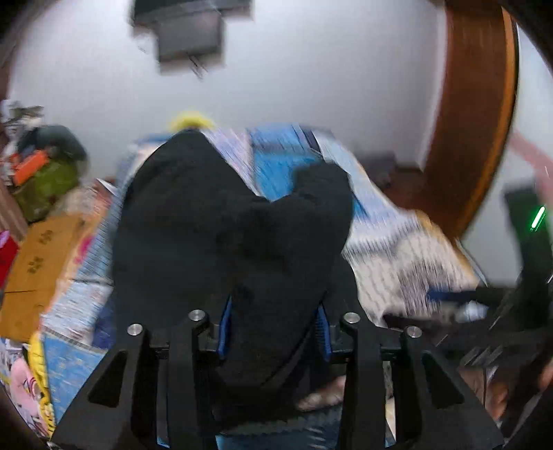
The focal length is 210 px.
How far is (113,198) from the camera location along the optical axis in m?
0.413

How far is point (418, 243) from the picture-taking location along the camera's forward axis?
320 mm

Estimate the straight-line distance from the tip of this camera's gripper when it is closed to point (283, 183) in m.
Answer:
0.429

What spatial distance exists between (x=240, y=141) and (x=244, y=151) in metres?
0.052

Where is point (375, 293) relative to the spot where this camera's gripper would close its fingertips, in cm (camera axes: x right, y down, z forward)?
(14.5, 6.8, 14.7)

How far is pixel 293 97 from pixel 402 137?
3.717 feet

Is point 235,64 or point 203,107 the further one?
point 203,107

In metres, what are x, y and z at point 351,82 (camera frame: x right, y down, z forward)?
(0.536, -1.024, 1.228)

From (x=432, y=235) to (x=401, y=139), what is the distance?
1.767 meters

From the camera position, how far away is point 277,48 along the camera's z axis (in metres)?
0.992

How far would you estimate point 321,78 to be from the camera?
1.180m

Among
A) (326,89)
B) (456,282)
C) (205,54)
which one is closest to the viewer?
(456,282)

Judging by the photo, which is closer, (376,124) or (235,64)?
(235,64)

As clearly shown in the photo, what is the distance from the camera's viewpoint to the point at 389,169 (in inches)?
55.18

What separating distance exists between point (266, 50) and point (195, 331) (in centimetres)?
143.8

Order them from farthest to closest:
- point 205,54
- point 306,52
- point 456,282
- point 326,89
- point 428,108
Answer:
point 428,108 > point 326,89 > point 306,52 > point 205,54 > point 456,282

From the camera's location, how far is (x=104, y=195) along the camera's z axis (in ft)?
2.224

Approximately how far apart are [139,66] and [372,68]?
5.270 ft

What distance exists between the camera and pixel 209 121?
3.980ft

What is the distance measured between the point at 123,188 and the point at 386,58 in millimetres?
1843

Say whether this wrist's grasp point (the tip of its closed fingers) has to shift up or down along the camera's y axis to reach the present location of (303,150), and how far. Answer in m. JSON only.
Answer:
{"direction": "up", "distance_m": 0.261}

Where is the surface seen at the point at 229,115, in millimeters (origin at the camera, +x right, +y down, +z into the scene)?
(-312, -700, 1226)

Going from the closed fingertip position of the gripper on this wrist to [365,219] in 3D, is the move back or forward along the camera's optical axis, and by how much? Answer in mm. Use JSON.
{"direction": "forward", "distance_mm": 321}

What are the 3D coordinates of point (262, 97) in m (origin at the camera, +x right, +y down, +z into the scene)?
(-0.095, -0.815, 1.200)

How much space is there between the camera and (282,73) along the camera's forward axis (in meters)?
1.119

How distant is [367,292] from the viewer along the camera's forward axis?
0.928 ft

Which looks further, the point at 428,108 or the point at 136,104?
the point at 428,108
